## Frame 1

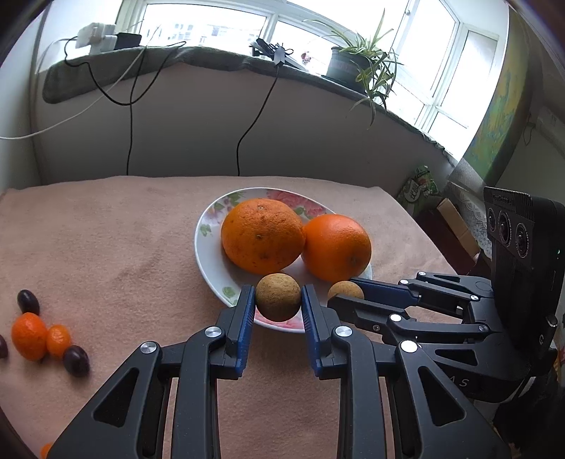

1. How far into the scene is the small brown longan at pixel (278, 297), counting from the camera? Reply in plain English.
Its depth is about 10.9 centimeters.
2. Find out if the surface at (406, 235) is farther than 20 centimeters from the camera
yep
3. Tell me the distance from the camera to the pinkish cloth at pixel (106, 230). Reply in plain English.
Around 17.8 centimeters.
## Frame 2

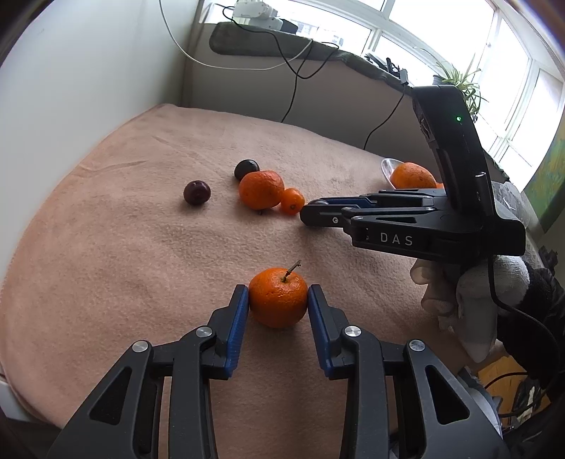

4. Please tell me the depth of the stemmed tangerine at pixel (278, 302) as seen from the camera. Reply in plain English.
I'd say 11.0 centimeters.
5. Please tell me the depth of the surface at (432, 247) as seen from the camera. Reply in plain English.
9.3 centimeters.
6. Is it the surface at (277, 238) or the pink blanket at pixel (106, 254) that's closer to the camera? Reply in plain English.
Looks like the pink blanket at pixel (106, 254).
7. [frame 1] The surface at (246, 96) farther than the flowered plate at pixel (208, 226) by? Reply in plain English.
The surface at (246, 96) sits 15.8 centimeters further back.
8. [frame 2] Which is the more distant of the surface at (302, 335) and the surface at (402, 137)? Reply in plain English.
The surface at (402, 137).
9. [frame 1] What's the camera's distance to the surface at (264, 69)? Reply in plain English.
32.3 centimeters, roughly.
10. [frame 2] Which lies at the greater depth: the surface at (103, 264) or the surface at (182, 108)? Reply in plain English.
the surface at (182, 108)
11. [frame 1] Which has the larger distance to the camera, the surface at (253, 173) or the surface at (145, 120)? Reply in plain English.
The surface at (253, 173), it's more distant.
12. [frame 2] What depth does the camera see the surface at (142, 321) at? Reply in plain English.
Roughly 10.5 centimeters.
